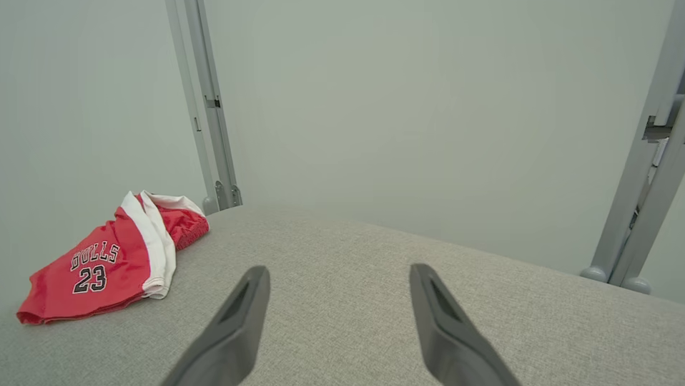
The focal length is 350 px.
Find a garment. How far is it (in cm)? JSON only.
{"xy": [115, 271], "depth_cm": 40.5}
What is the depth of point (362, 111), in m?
0.769
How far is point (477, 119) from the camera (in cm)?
63.9
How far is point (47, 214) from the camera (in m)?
0.709
